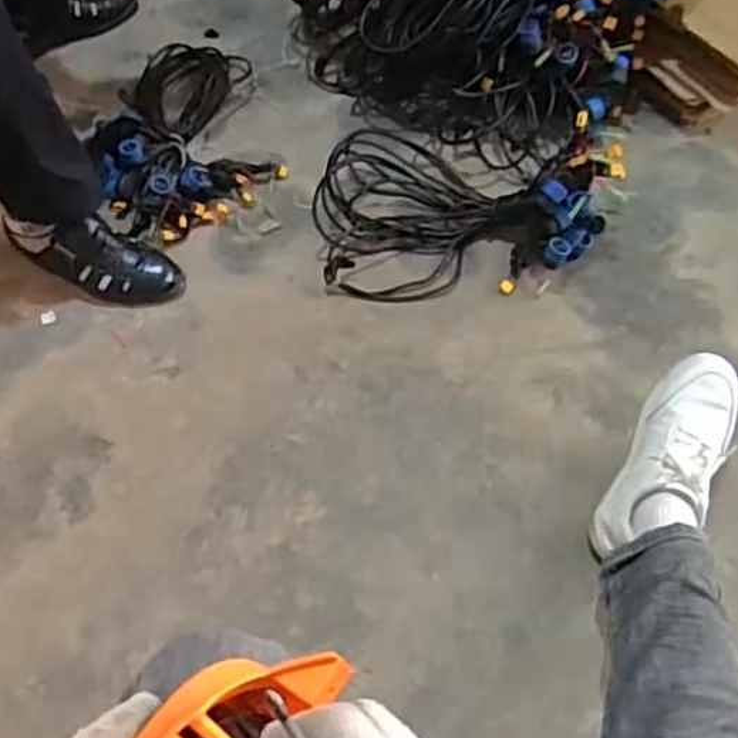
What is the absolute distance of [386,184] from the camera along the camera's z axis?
120.0cm

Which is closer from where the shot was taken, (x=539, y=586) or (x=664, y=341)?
(x=539, y=586)

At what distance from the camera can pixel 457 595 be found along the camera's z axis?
93.7 centimetres

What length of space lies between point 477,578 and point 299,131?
30.12 inches

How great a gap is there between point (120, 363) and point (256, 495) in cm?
27.6

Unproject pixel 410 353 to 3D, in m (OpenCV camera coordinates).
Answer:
(0.054, -0.021, 1.095)

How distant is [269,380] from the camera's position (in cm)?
109.5

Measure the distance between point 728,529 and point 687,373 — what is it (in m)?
0.194

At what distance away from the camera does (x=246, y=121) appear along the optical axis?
1340 mm

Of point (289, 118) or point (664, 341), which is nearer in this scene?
point (664, 341)

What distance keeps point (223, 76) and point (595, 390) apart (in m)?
0.803

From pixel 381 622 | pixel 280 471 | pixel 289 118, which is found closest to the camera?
pixel 381 622

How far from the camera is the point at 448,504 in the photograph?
38.94 inches

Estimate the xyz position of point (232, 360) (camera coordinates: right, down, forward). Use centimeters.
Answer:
(-18.4, -1.1, 111.5)

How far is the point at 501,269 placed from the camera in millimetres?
1135

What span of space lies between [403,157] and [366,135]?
6.3 centimetres

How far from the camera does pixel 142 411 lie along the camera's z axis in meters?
1.074

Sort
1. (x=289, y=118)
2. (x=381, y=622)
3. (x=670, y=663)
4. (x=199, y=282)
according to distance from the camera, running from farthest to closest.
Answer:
(x=289, y=118), (x=199, y=282), (x=381, y=622), (x=670, y=663)

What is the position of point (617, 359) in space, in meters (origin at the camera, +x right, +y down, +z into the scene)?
(0.318, -0.013, 1.059)

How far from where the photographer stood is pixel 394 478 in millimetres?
1010

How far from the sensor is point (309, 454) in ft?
3.398

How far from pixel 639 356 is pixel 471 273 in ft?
0.817

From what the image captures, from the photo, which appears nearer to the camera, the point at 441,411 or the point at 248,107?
the point at 441,411
